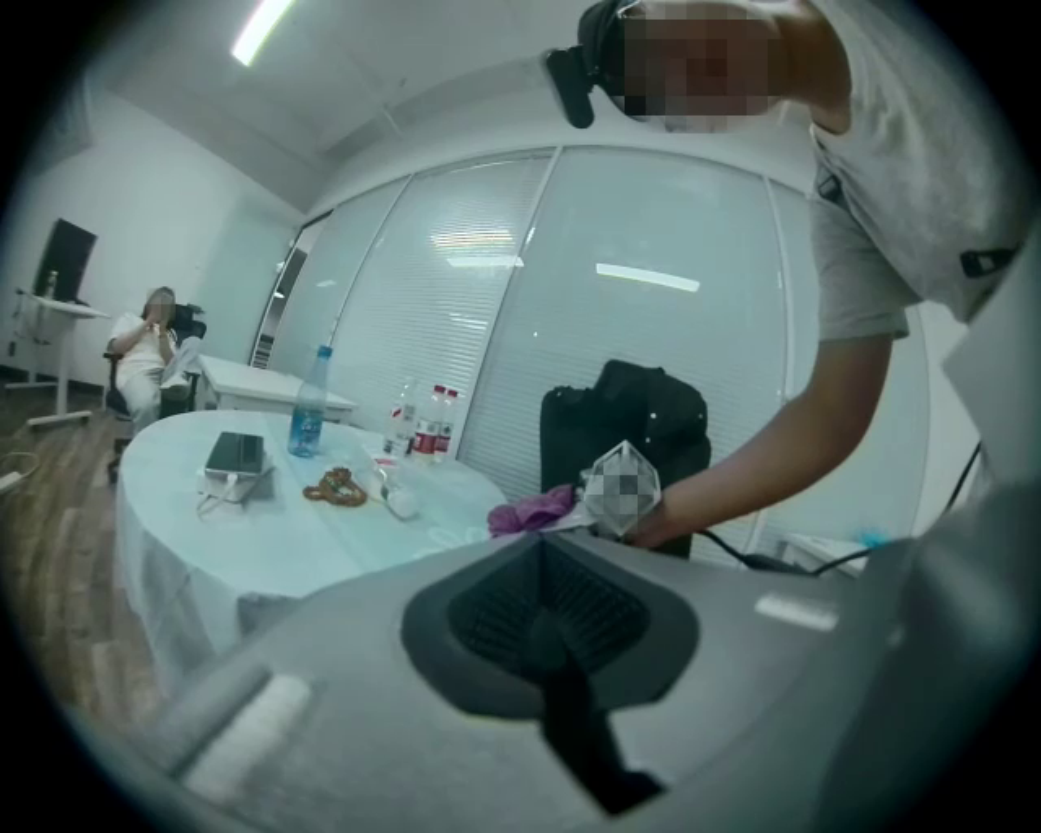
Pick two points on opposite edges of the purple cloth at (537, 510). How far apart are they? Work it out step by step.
Actual span ≈ 12.7 cm
Opposite edges: (490, 527), (573, 499)
Span in pixels = √((573 - 490)² + (527 - 499)²) = 88 px
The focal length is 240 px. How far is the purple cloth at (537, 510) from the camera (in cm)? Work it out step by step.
Depth = focal length × actual span / span in pixels = 240 × 12.7 / 88 = 34.6 cm
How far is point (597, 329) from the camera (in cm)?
84.0
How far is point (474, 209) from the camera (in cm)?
106.8
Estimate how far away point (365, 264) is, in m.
1.27
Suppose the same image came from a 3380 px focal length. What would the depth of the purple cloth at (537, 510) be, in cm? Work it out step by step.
Depth = focal length × actual span / span in pixels = 3380 × 12.7 / 88 = 487.8 cm
